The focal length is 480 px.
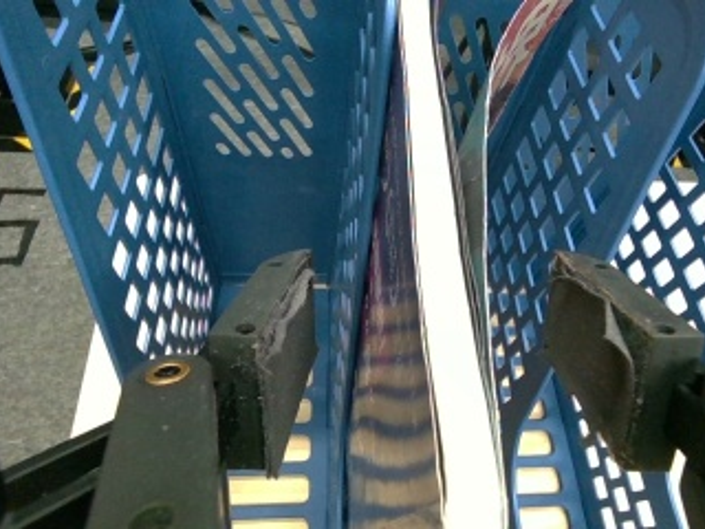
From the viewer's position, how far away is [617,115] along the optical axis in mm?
152

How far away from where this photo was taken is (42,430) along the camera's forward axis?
2.909 feet

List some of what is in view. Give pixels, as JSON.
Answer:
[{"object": "magazine", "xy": [410, 373]}]

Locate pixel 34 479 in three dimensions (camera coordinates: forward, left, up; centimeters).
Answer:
(6.4, 4.0, -2.7)

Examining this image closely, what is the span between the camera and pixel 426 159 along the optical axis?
0.282 feet

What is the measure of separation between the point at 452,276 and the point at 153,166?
168 millimetres

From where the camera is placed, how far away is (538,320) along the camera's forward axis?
0.20 meters

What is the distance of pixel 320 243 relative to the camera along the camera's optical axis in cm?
32.6

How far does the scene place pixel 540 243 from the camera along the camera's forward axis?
0.663 feet

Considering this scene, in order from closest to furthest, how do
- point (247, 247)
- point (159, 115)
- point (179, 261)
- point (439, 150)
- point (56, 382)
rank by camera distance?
point (439, 150) → point (159, 115) → point (179, 261) → point (247, 247) → point (56, 382)

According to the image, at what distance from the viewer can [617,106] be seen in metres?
0.15

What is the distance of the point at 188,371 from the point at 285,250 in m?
0.26

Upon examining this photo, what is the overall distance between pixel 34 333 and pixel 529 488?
99.9cm

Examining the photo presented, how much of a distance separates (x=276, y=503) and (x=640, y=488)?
20.9 centimetres

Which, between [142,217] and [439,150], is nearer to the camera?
[439,150]

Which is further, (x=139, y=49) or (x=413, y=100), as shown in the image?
(x=139, y=49)

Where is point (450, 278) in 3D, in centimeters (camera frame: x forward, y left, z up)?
(6.6, -1.4, -0.2)

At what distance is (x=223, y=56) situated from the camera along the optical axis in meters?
0.21
